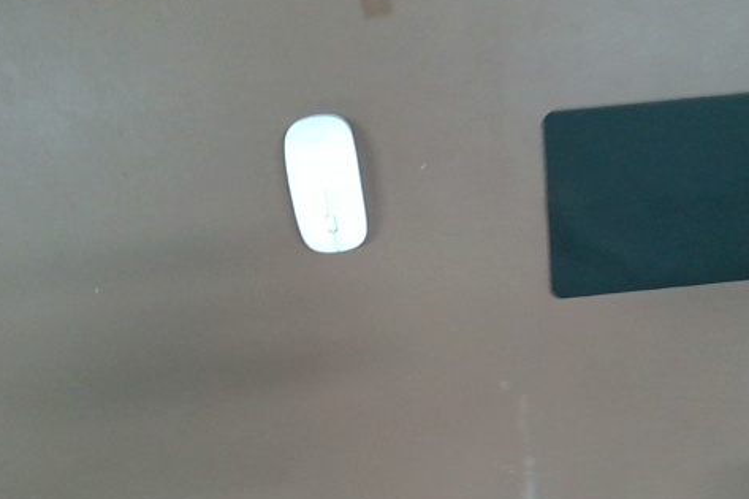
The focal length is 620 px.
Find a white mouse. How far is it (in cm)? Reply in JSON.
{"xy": [320, 154], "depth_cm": 50.2}
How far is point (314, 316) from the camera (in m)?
0.552
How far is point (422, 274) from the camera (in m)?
0.544
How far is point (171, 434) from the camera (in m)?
0.582
